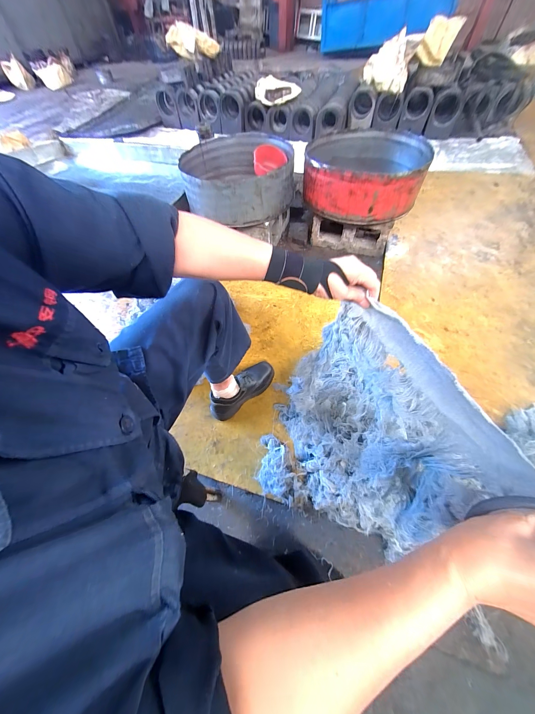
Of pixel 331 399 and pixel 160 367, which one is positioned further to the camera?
pixel 331 399

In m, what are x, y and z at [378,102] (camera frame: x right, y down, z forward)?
(0.878, -2.022, 1.965)

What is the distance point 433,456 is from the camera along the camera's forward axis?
37.3 cm

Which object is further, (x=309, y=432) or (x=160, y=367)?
(x=309, y=432)

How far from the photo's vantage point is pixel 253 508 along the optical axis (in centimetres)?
72.4

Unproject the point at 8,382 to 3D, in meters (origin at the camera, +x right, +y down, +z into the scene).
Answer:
(-0.192, 0.019, 0.184)

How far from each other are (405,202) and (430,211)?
55.9 cm

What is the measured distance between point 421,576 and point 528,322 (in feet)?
4.21

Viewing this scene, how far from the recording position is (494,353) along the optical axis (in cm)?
95.3

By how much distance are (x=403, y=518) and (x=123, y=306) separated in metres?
1.29

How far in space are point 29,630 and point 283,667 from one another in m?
0.17

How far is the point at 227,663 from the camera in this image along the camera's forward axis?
188 millimetres

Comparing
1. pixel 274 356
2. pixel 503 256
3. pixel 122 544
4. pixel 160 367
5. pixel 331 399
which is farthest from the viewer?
pixel 503 256

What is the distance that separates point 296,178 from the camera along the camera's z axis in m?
1.67

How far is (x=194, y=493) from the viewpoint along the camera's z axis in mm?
569

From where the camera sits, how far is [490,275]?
1.15 m

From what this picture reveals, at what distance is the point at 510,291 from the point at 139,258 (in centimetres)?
148.4

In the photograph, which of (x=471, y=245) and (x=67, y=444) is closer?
(x=67, y=444)

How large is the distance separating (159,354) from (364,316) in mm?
387

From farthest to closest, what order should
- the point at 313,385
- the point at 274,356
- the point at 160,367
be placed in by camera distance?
the point at 274,356
the point at 313,385
the point at 160,367

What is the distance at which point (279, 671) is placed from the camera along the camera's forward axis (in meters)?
0.18

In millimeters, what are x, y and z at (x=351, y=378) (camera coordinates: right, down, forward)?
(254, 64, 748)

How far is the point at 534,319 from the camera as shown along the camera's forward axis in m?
1.02
